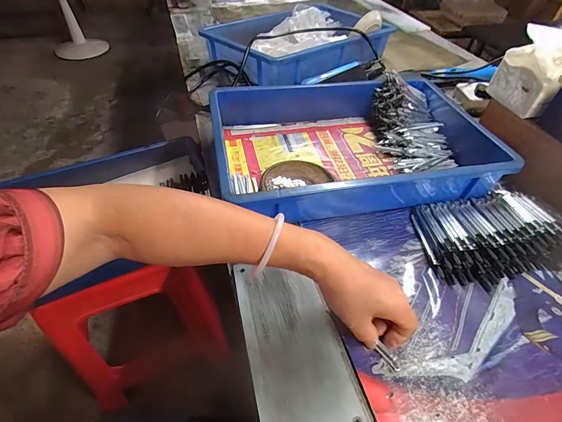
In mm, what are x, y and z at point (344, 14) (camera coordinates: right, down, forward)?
(176, -545, 869)

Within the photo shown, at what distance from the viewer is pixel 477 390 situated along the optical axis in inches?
12.35

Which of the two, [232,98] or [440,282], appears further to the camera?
[232,98]

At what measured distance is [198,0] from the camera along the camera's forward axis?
1.097 metres

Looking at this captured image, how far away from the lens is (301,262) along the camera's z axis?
0.932ft

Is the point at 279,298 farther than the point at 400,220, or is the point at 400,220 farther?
the point at 400,220

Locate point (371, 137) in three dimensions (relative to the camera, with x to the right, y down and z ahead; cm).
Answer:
(17.3, -14.1, 60.0)

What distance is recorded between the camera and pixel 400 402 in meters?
0.303

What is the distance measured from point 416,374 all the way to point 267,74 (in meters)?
0.572

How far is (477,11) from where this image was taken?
1837 mm

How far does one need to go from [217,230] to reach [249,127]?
1.192 feet

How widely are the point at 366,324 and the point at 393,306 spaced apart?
3.2cm

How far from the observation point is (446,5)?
1.899 meters

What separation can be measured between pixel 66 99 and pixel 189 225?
188.1cm

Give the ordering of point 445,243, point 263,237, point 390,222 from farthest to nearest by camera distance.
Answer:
1. point 390,222
2. point 445,243
3. point 263,237

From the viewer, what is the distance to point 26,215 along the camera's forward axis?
8.96 inches

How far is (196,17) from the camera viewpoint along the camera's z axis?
1.015m

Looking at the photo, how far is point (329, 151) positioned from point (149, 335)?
77.9 cm

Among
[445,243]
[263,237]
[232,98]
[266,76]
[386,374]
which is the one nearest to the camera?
[263,237]

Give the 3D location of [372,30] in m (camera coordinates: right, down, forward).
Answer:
(0.220, -0.435, 0.755)

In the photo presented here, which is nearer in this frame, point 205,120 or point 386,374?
point 386,374

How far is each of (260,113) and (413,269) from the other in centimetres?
38.1

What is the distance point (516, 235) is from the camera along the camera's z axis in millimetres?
418
